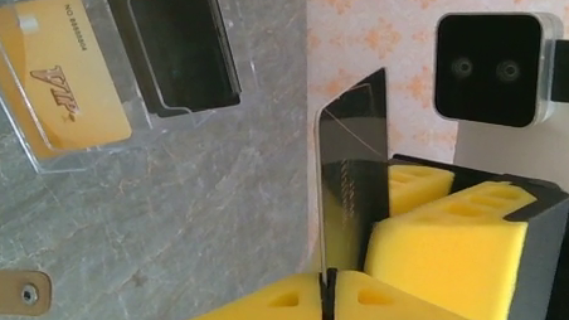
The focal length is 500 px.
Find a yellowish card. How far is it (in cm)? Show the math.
Pixel: (38, 42)
Edges: (21, 2), (77, 149)
Size in the image = √((77 − 21)² + (149 − 2)²) = 157 px
Physical size ≈ 8.5 cm
Distance from the camera = focal length × physical size ÷ size in the image = 500 × 8.5 ÷ 157 = 27.1 cm
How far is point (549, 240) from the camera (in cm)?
13.6
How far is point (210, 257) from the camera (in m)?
0.46
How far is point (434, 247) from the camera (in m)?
0.12
